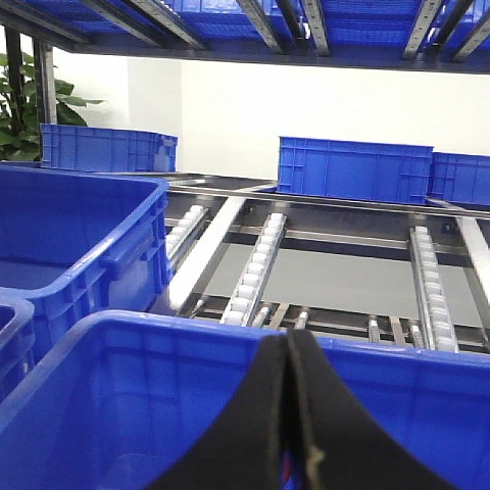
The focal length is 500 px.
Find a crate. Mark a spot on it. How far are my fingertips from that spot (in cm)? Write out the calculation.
Where the fingertips would meet: pixel (290, 371), depth ≈ 11.7 cm
Crate: pixel (381, 173), depth ≈ 142.3 cm
Ahead = object depth - fingertip depth = 142.3 - 11.7 = 130.6 cm
Right of the fingertips ≈ 29.0 cm
Down from the fingertips ≈ -20.3 cm
Total distance = √(ahead² + right² + down²) = √(130.6² + 29.0² + (-20.3)²) = 135.3 cm
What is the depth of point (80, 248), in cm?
80.3
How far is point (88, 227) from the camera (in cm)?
78.5
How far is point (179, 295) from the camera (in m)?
0.731
